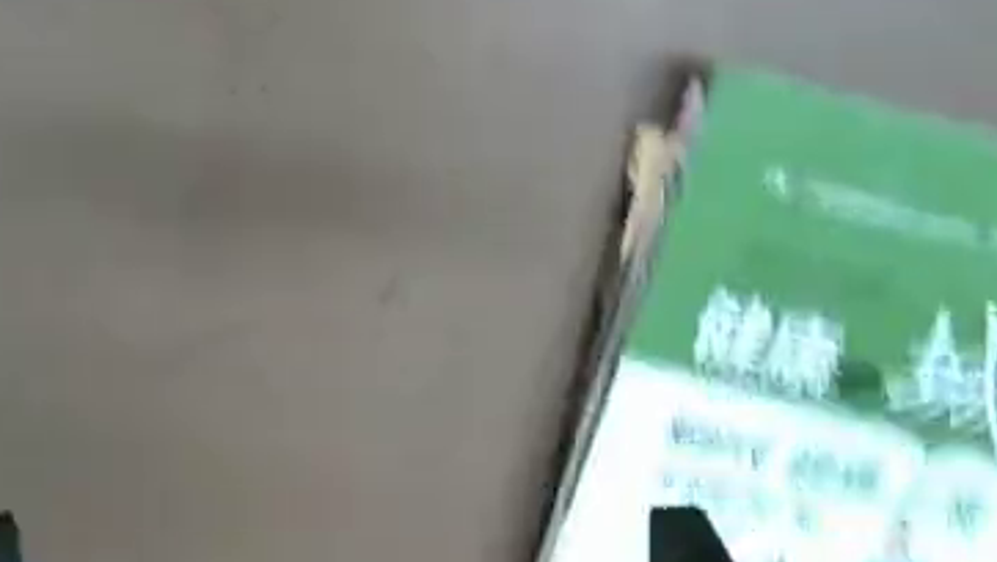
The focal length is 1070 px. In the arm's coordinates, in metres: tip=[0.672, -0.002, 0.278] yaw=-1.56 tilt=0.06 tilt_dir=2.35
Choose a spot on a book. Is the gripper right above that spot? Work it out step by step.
Book: at (879, 315)
Spot straight below the gripper: (414, 170)
Error right in the picture ≈ 0.167 m
Error up in the picture ≈ -0.046 m
Picture right, in the arm's axes = (cos(yaw), sin(yaw)) = (cos(-1.56), sin(-1.56)) = (0.011, -1.000)
Picture up, in the arm's axes = (-sin(yaw), cos(yaw)) = (1.000, 0.011)
Move = error right × picture right + error up × picture up = 0.167 × (0.011, -1.000) + (-0.046) × (1.000, 0.011) = (-0.044, -0.168) m
Goal = tip + move = (0.672, -0.002) + (-0.044, -0.168) = (0.628, -0.170) m
Distance to move = √((-0.044)² + (-0.168)²) = 0.174 m
Lined up (within 0.02 m)? 0.174 ≥ 0.02, so no
